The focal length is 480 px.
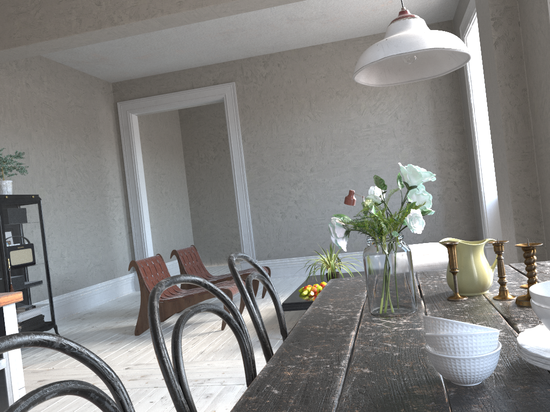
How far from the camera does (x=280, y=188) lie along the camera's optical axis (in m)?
6.98

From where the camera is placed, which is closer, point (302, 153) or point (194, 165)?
point (302, 153)

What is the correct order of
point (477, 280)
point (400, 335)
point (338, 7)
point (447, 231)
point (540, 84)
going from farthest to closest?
1. point (447, 231)
2. point (338, 7)
3. point (540, 84)
4. point (477, 280)
5. point (400, 335)

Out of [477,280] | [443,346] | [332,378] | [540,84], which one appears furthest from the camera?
[540,84]

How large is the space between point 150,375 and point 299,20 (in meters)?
4.42

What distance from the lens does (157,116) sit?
29.1 feet

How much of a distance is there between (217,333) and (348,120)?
3.74 meters

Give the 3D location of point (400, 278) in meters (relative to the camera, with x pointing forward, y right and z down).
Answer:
(1.25, 0.28, 0.19)

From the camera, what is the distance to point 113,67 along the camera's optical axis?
22.2 ft

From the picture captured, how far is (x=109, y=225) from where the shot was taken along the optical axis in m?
7.03

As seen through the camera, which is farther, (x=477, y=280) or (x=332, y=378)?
(x=477, y=280)

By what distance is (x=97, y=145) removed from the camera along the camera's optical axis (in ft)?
22.8

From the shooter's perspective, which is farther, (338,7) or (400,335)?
(338,7)

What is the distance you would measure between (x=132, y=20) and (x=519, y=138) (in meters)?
3.28

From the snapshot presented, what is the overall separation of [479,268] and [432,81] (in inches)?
220

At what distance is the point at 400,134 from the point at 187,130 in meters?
4.86

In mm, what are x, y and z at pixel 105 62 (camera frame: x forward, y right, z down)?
(6532, -2609, -1973)

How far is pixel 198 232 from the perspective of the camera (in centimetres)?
978

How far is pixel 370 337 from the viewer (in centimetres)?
113

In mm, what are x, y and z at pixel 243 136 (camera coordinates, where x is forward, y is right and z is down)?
(7074, -773, -1034)

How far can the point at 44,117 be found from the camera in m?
5.95

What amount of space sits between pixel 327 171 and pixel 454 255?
5.48 meters

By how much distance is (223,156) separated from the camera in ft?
31.6
